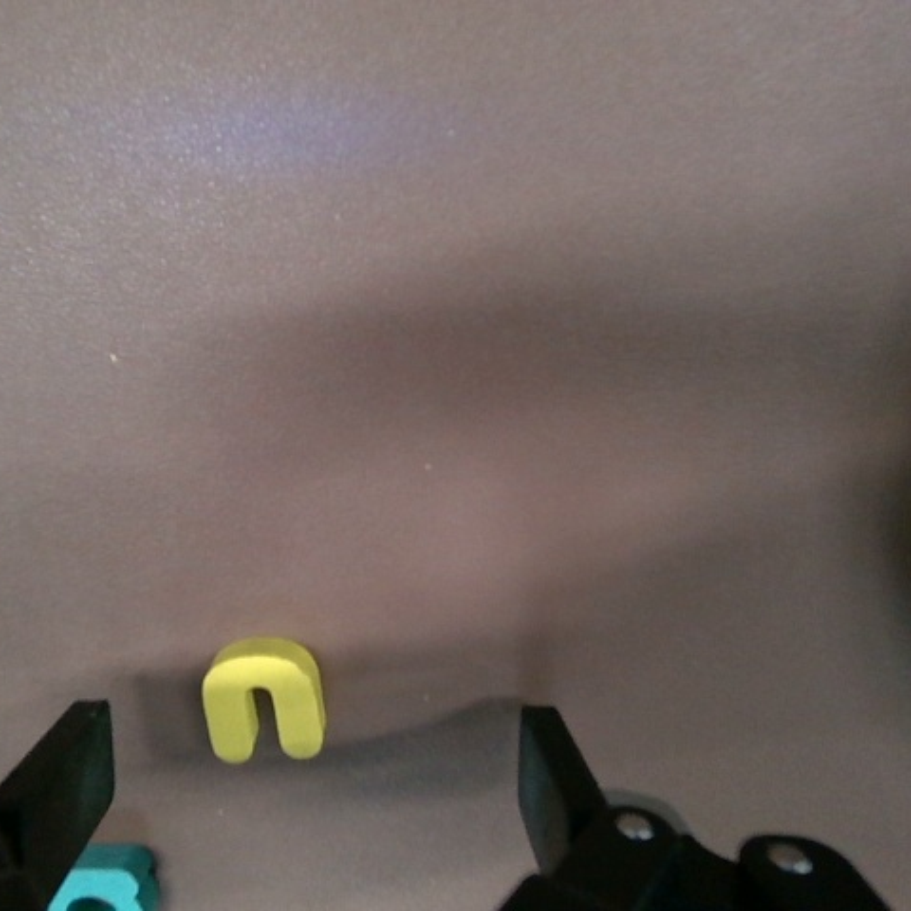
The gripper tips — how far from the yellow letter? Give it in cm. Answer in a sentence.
Distance is 2.8 centimeters.
